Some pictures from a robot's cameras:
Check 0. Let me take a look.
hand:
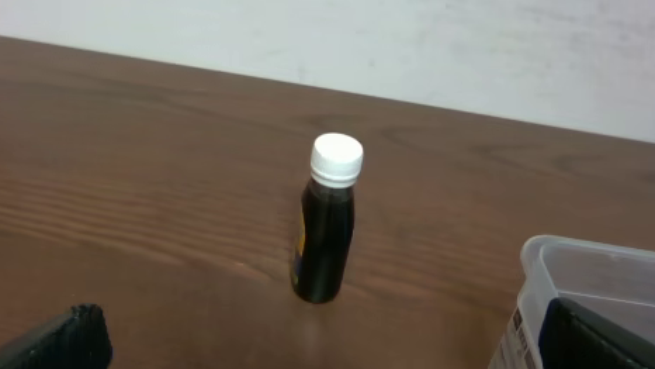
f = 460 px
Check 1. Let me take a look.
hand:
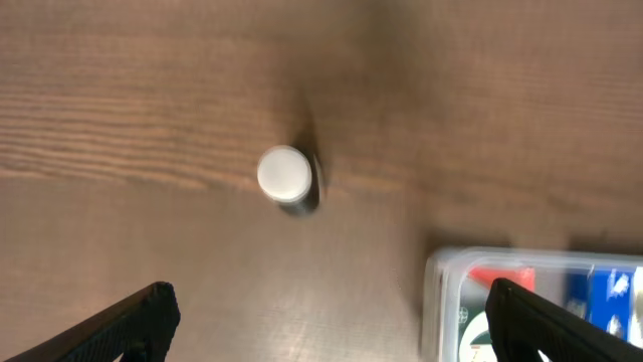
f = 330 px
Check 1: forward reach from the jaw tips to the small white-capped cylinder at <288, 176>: 9 cm.
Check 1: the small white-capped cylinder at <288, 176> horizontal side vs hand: Left.
